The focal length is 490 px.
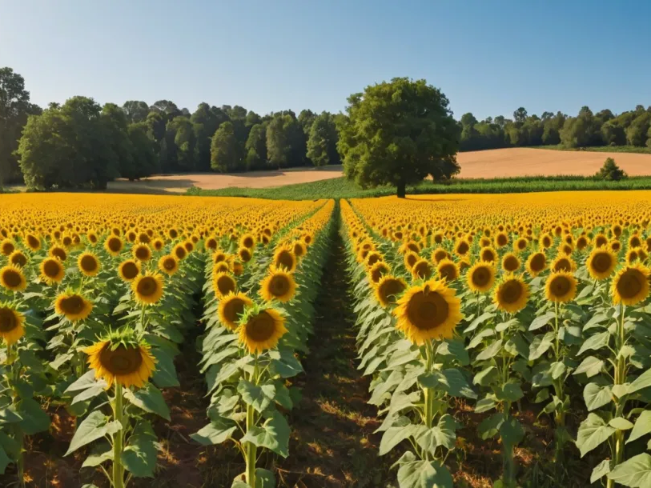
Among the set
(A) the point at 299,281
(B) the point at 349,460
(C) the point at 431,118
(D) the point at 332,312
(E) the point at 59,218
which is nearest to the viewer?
(B) the point at 349,460

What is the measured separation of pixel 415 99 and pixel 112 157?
45747 millimetres

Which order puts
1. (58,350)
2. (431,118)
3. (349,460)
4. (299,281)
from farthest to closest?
(431,118), (299,281), (58,350), (349,460)

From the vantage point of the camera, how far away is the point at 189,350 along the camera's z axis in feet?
26.2

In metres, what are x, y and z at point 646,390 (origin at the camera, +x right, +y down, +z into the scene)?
(2.78, 1.28, 4.37)

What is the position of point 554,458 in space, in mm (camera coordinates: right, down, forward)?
(2240, 2108, 4900)

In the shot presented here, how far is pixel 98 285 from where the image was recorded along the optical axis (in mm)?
7052

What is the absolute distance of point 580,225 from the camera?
14.6 m

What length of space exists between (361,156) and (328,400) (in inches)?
1901

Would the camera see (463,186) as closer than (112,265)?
No

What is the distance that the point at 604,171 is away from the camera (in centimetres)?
6586

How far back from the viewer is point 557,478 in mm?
4682

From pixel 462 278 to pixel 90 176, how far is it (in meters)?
73.0

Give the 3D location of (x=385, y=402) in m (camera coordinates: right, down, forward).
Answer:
(0.69, 1.85, 5.73)

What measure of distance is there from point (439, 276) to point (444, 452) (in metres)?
2.22

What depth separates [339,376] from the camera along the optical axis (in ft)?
23.8

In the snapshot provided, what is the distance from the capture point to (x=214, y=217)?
22.3 metres

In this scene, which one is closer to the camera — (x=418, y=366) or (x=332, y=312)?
(x=418, y=366)

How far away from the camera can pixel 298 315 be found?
681 centimetres

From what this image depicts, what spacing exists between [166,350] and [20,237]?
30.3 ft

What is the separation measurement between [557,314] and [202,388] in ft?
14.9

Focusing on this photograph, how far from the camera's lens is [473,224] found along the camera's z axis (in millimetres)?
16884

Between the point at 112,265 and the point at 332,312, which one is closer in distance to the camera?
the point at 112,265
